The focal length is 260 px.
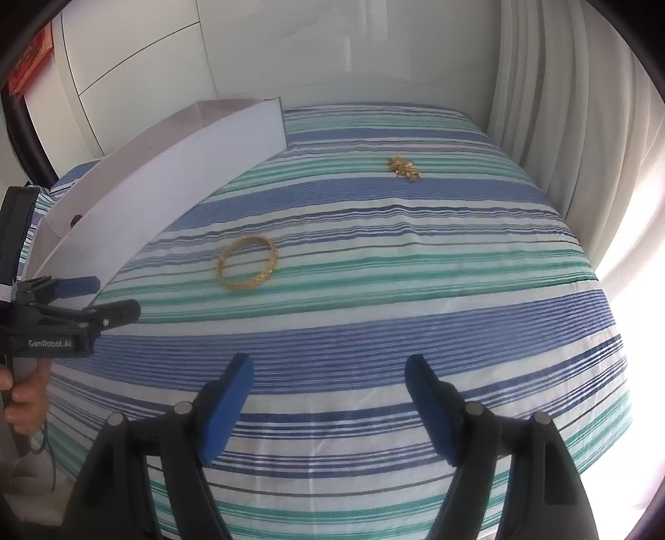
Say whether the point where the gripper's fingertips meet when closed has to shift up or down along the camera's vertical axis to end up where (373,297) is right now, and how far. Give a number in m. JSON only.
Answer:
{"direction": "up", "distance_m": 0.025}

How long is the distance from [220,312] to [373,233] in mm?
168

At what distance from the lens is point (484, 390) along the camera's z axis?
158 mm

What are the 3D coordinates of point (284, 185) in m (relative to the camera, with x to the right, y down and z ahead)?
(-0.062, -0.132, 0.322)

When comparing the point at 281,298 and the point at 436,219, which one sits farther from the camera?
the point at 436,219

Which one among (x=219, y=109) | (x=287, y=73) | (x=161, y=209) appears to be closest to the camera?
(x=161, y=209)

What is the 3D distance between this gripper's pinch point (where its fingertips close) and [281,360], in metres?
0.076

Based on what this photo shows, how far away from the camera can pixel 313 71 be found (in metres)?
0.463

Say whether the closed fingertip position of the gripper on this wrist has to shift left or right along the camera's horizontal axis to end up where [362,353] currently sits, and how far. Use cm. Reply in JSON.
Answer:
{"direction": "right", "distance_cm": 2.3}

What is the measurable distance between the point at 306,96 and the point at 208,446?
697 mm

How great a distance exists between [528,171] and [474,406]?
0.565 m

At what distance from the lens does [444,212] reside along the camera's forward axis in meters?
0.269

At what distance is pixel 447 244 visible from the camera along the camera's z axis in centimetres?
24.1

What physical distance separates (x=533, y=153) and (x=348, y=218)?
17.99 inches

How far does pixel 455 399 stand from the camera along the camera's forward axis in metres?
0.076

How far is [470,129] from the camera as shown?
0.432 m

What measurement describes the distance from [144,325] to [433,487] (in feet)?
0.977

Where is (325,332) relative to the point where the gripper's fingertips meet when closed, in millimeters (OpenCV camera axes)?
(-5, 2, 71)

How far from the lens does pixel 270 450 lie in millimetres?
150

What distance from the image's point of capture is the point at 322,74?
18.57 inches

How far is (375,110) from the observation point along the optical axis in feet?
1.605

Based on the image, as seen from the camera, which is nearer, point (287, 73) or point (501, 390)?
point (501, 390)

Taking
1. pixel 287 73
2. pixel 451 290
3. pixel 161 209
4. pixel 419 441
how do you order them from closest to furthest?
pixel 419 441, pixel 451 290, pixel 161 209, pixel 287 73

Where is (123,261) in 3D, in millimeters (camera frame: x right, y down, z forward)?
(-280, -29, 263)

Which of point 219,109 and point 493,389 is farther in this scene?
point 219,109

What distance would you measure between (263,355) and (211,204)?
238mm

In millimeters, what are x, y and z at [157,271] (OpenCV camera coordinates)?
(-206, -14, 256)
